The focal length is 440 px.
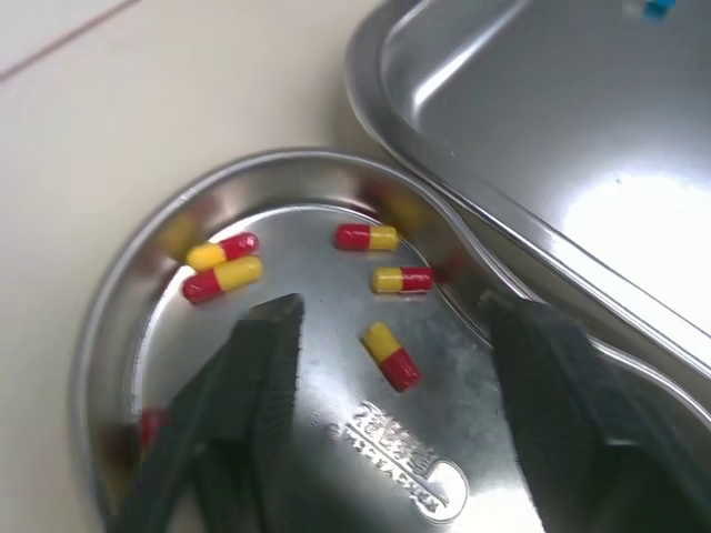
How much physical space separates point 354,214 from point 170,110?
0.074 m

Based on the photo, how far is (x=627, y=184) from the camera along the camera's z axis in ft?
0.514

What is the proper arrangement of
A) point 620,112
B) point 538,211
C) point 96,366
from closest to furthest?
point 96,366 < point 538,211 < point 620,112

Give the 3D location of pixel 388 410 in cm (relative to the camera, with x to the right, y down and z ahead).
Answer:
(0.8, 3.8, 11.8)

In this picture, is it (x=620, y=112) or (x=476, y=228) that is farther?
(x=620, y=112)

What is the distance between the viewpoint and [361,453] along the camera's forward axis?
0.113m

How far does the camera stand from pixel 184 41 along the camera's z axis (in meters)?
0.162

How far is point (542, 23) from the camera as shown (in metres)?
0.190

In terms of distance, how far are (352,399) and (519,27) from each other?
0.172 meters

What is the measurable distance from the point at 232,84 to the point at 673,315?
0.508ft

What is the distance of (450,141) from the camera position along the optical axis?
0.157 m

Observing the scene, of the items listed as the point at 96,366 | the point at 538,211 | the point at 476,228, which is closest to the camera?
the point at 96,366

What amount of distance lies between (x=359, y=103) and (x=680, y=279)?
11.9 centimetres

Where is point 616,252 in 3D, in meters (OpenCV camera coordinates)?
(0.086, -0.006, 0.145)

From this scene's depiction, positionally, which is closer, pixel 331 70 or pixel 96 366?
pixel 96 366

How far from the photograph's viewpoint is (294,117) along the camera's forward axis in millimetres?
150

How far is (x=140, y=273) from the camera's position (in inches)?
4.48

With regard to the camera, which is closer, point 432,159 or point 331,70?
point 432,159

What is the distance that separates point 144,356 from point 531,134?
0.491ft

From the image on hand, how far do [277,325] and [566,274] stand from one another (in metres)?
0.077

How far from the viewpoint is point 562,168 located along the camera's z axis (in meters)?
0.157

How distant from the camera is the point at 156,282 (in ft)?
0.390

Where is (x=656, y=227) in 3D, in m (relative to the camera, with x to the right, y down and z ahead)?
(0.104, -0.015, 0.150)
